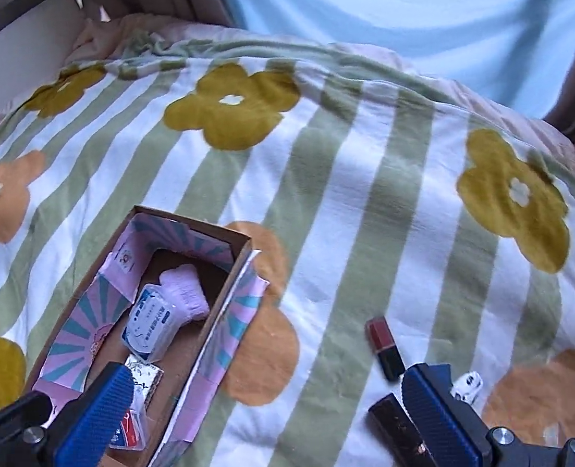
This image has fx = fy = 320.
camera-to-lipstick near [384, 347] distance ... 37cm
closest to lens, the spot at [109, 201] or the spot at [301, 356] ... the spot at [301, 356]
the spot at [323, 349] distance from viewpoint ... 38cm
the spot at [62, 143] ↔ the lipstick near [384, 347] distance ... 73cm
